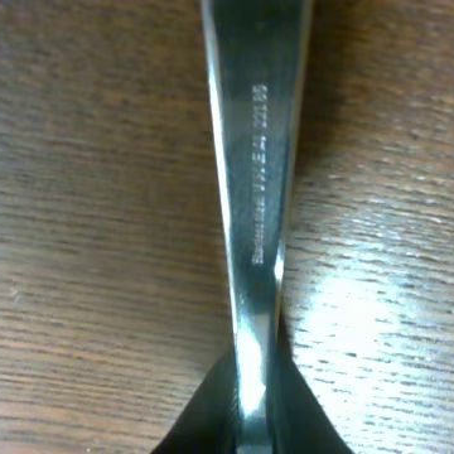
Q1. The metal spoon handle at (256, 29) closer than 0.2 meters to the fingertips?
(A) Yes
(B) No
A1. A

